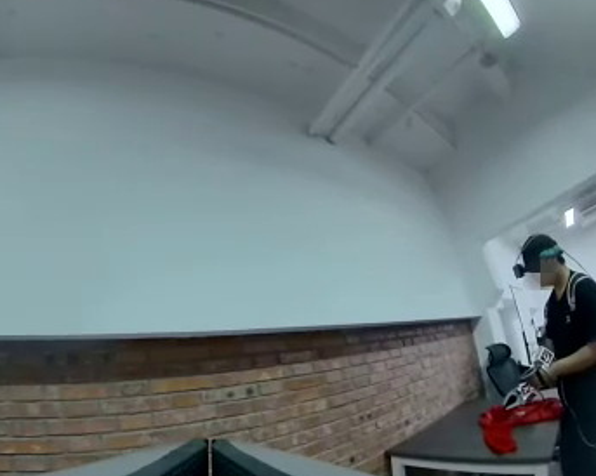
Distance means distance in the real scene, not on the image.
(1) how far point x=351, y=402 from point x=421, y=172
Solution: 2.77 m
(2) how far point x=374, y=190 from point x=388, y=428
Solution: 1.60 m
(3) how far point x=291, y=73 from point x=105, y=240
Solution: 1.76 m
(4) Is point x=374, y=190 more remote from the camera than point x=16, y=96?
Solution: Yes
